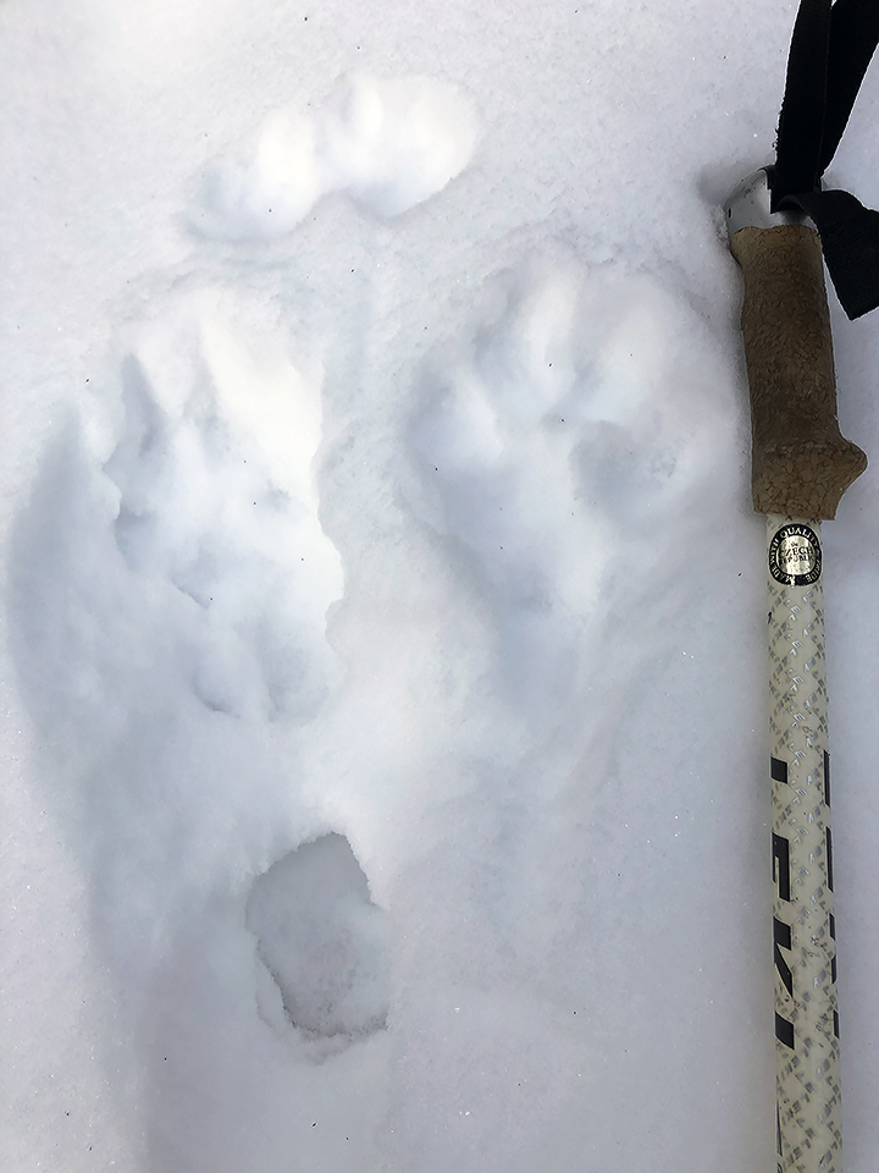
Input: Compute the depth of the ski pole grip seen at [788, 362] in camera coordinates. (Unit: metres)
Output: Around 0.425 metres.
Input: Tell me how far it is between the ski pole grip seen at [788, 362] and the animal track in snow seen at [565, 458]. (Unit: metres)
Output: Around 0.084 metres.
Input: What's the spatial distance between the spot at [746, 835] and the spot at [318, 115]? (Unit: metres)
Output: Around 0.305 metres.
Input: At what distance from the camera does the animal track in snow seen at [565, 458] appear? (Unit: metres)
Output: Around 0.454 metres.
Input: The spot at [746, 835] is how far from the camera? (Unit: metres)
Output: Around 0.432 metres.
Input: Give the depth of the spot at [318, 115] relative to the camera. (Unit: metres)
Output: Around 0.468 metres.
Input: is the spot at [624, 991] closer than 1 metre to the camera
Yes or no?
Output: Yes.
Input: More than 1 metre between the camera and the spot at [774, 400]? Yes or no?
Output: No.
